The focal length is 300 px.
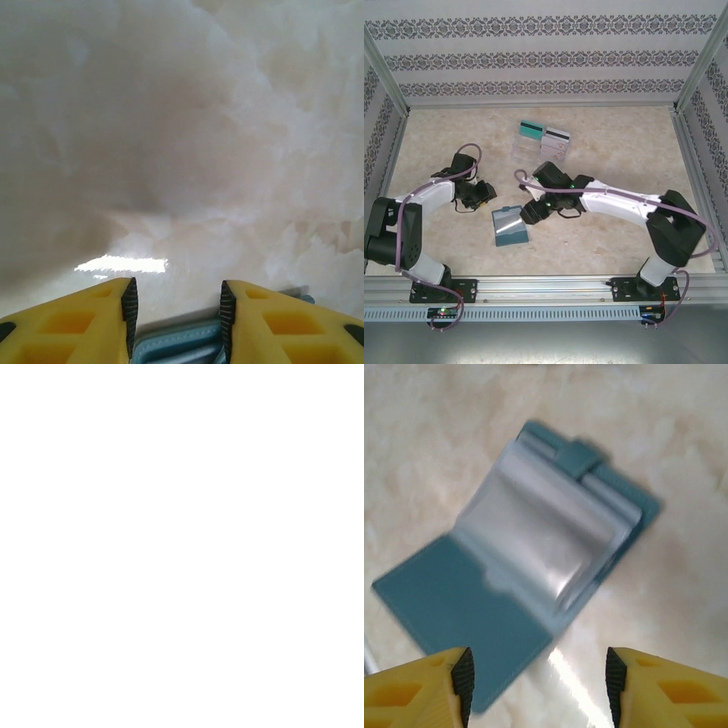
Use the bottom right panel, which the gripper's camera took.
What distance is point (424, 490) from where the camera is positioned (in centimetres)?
23.2

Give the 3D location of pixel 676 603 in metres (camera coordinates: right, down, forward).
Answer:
(0.070, 0.031, 0.162)

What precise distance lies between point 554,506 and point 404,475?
137mm

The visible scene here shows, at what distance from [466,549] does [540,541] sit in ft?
0.170

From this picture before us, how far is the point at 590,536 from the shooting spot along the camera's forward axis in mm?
180

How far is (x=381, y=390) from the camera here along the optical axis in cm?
26.1

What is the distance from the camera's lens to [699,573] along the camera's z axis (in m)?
0.159

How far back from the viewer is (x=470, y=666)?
3.58 inches

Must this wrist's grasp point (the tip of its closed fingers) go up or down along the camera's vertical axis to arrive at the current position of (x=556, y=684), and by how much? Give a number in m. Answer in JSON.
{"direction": "down", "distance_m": 0.048}

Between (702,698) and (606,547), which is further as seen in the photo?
(606,547)

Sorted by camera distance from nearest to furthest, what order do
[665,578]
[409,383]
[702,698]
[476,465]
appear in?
[702,698] → [665,578] → [476,465] → [409,383]

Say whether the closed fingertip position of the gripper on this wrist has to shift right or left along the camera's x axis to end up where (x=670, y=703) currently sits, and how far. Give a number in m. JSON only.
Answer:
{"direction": "right", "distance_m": 0.027}

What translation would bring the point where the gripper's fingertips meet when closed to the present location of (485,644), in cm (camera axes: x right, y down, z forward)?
(-3.3, 2.1, 7.9)

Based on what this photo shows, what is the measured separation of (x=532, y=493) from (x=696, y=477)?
97 mm

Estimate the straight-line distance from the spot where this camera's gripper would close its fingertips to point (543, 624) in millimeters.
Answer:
90

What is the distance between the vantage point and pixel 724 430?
0.160m

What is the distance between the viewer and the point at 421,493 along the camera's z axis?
0.766 feet

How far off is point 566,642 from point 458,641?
6.4 centimetres

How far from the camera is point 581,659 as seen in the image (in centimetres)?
17.6

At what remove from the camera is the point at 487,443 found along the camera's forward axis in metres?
0.214

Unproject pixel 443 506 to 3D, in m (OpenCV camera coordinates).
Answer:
(-0.078, -0.030, 0.224)

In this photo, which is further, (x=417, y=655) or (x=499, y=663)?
(x=417, y=655)

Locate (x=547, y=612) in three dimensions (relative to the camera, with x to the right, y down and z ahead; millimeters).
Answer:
(1, 42, 186)

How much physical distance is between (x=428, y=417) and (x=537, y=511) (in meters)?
0.128

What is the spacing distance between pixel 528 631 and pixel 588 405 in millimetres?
146

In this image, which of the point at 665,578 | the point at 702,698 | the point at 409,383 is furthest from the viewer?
the point at 409,383

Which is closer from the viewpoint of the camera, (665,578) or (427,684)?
(427,684)
